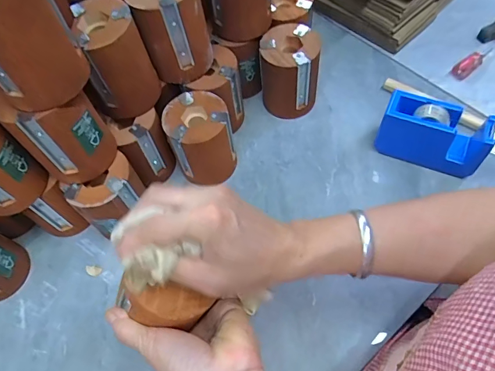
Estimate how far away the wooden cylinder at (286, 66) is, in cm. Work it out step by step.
Endpoints: (290, 23), (290, 119)
Physical span ~ 13.3 cm
Apparent span = 119 - 23 = 96 px
Focal length ~ 390 px
Distance from the camera = focal length * physical span / apparent span = 390 * 13.3 / 96 = 54.0 cm
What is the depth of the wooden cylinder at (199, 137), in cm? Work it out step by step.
Endpoints: (199, 91), (199, 184)
Physical span ~ 12.1 cm
Apparent span = 184 - 91 = 93 px
Distance from the camera = focal length * physical span / apparent span = 390 * 12.1 / 93 = 50.7 cm
